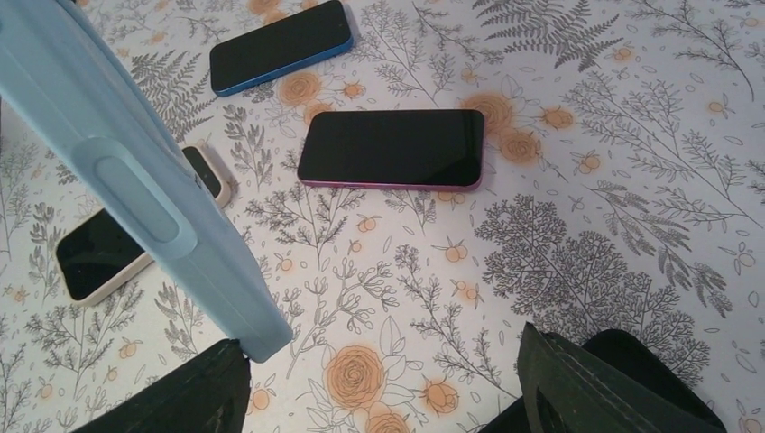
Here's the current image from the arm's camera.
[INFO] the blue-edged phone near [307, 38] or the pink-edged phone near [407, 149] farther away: blue-edged phone
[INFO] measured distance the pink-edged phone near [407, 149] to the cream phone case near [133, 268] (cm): 23.9
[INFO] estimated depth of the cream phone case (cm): 30.9
